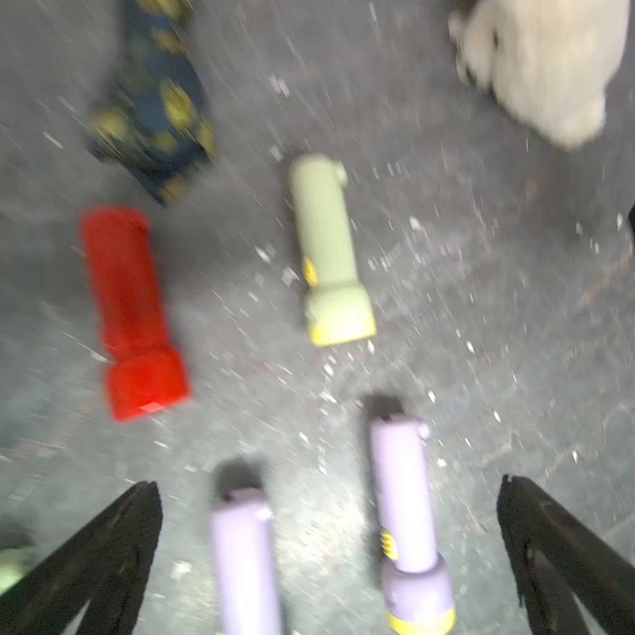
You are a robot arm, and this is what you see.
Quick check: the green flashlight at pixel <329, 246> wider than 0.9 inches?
Yes
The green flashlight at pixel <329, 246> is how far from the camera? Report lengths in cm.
23.0 centimetres
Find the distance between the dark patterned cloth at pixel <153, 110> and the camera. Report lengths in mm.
218 millimetres
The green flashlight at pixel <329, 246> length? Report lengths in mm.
121 millimetres
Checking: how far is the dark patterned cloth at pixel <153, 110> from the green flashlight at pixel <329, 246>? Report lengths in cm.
13.3 centimetres
